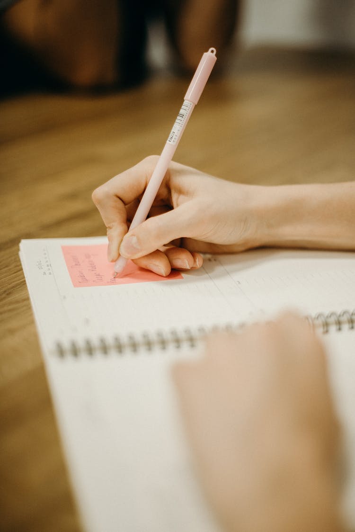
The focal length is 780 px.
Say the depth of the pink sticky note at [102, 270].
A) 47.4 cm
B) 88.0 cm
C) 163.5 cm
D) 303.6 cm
A
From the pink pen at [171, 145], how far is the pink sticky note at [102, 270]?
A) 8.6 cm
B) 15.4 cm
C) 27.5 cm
A
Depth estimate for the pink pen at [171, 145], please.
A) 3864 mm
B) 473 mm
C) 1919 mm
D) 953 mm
B
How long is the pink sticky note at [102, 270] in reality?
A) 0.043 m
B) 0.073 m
B
